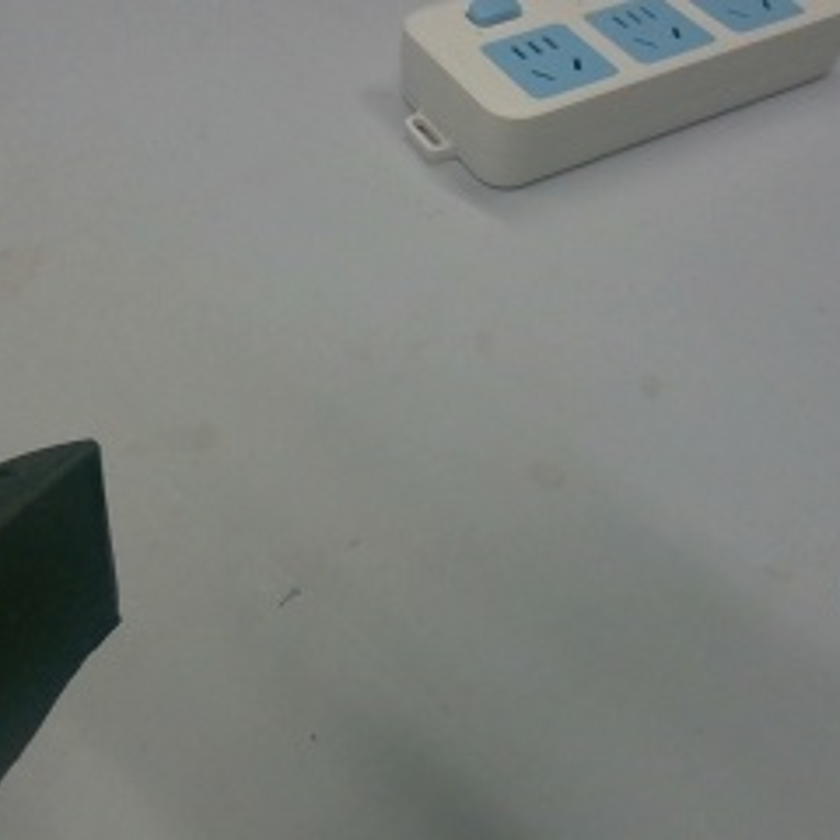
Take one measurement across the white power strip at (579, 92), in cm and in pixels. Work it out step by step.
Physical size ≈ 13.9 cm
Endpoints: (404, 92), (775, 92)
Size in pixels = 775 - 404 = 371 px
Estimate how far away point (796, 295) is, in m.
0.231
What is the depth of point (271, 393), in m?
0.205
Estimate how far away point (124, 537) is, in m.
0.180
